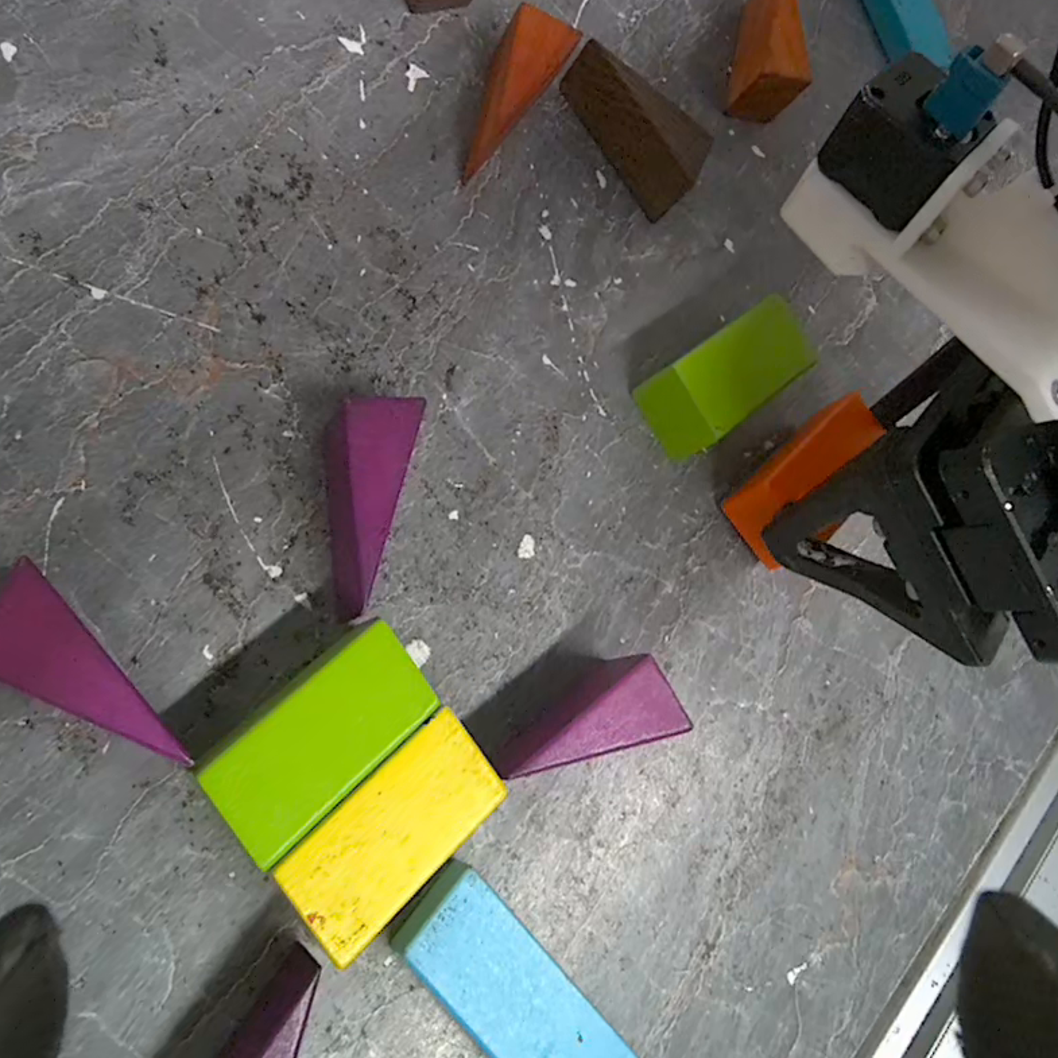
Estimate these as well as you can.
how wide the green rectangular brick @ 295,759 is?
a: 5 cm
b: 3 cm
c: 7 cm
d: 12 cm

b: 3 cm

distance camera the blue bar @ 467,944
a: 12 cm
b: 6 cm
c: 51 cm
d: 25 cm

d: 25 cm

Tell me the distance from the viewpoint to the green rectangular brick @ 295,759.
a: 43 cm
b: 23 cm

b: 23 cm

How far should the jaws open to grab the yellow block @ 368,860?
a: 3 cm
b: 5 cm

a: 3 cm

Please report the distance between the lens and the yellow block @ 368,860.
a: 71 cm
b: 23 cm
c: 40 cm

b: 23 cm

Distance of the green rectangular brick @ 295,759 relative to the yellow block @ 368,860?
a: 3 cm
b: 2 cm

a: 3 cm

